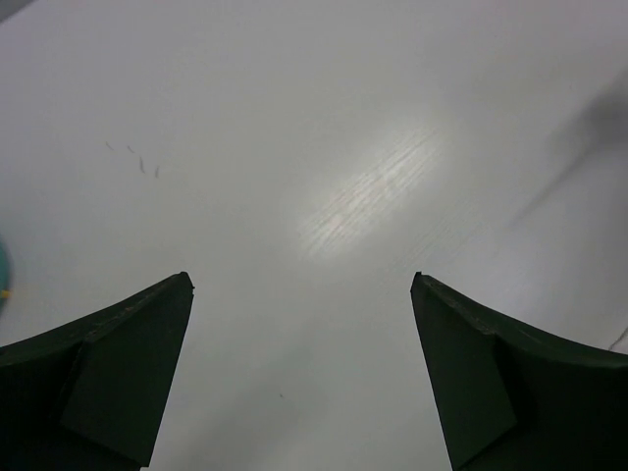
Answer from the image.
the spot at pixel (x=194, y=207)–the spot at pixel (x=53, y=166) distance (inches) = 5.9
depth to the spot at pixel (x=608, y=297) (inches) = 16.5
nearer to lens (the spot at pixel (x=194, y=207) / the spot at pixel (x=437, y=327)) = spot at pixel (x=437, y=327)
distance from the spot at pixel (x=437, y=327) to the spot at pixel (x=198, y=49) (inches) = 16.2
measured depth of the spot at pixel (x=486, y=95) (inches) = 17.2
